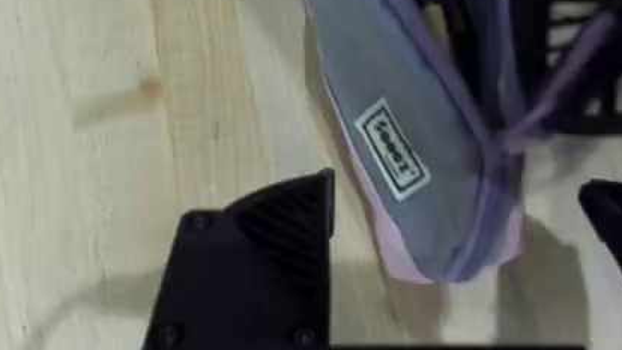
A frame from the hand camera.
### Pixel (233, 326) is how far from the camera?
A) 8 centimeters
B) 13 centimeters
B)

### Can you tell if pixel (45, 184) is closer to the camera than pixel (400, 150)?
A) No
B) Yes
A)

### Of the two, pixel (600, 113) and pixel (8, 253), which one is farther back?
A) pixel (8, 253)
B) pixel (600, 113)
A)

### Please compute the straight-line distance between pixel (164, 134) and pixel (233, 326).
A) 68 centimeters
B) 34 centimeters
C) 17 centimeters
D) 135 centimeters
C)

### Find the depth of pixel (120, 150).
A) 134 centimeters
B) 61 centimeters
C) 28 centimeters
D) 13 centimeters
C)

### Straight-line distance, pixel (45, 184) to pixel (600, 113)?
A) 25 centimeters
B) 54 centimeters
A)

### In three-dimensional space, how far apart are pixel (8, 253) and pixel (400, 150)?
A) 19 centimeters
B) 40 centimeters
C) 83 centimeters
A)

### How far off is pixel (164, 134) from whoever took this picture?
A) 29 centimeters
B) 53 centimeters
A)

